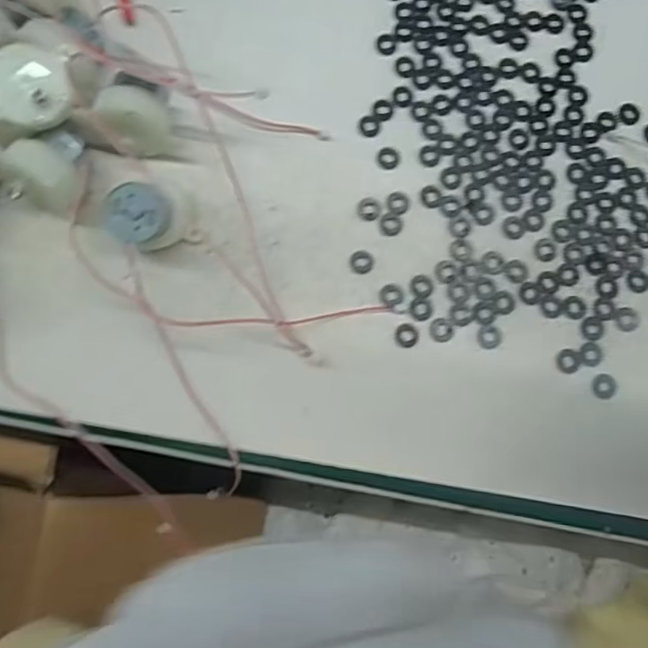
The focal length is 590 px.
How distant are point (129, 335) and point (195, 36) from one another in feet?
0.47

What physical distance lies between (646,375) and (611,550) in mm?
142

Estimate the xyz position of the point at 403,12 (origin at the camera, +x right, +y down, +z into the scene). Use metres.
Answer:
(0.039, -0.151, 0.270)

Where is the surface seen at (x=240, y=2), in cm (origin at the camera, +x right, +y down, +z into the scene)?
(-4.0, -15.7, 27.6)

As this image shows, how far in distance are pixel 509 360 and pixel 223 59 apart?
7.52 inches

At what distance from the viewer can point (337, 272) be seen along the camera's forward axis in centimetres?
26.4

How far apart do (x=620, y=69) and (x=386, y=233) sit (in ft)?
0.46

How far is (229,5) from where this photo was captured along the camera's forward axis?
276 millimetres

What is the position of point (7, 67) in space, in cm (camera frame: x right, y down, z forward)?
(-12.4, -10.1, 23.1)

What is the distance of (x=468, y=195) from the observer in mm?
264

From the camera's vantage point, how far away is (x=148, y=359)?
27.1cm

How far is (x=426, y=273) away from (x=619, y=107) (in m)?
0.12

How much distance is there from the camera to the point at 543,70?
26.7cm

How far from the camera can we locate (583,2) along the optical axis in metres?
0.27

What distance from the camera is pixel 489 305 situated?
0.853 feet

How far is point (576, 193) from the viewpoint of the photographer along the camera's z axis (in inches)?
10.36

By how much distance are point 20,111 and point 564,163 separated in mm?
234

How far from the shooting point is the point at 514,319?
259mm
